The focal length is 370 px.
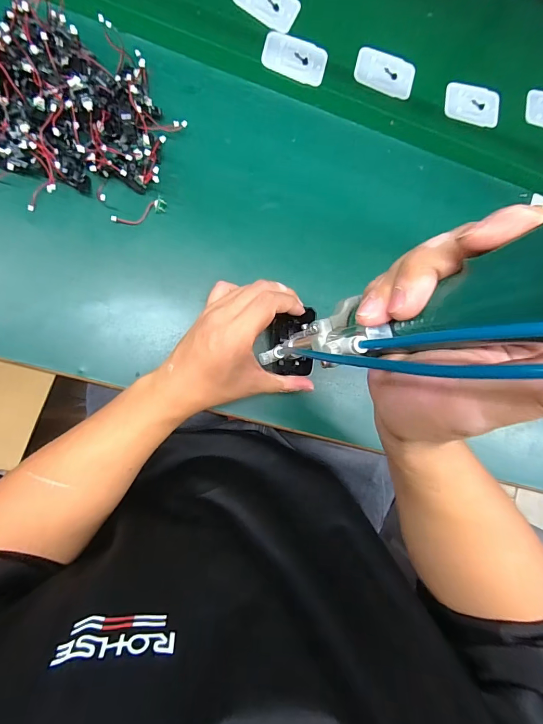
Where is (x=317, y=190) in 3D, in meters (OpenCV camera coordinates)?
(0.050, -0.186, 0.404)

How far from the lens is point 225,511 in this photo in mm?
344

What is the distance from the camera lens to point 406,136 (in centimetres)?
42.1

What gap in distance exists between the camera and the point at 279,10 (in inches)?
15.79

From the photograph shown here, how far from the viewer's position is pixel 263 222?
391mm

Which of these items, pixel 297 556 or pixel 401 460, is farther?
pixel 297 556

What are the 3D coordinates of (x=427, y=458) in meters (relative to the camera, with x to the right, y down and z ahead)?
(0.090, 0.055, 0.214)

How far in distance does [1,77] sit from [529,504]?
1595 millimetres

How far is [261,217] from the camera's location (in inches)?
15.39

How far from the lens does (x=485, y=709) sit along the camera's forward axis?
216 millimetres

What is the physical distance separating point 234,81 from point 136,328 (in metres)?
0.277

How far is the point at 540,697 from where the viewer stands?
22.3 centimetres

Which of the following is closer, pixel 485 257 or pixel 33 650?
pixel 485 257

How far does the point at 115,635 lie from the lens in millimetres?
203

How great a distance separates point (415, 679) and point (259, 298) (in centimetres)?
27.8

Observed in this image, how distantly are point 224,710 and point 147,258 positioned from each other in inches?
13.96

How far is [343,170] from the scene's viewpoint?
410mm

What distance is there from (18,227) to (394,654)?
46.9cm

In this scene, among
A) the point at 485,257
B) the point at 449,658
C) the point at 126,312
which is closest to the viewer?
the point at 485,257

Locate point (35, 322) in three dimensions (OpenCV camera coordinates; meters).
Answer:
(-0.233, -0.039, 0.367)

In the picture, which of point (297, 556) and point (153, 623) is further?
point (297, 556)

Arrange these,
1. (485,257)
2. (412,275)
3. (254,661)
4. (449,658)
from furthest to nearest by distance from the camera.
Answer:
(449,658)
(254,661)
(412,275)
(485,257)

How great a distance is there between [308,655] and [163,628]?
83 millimetres
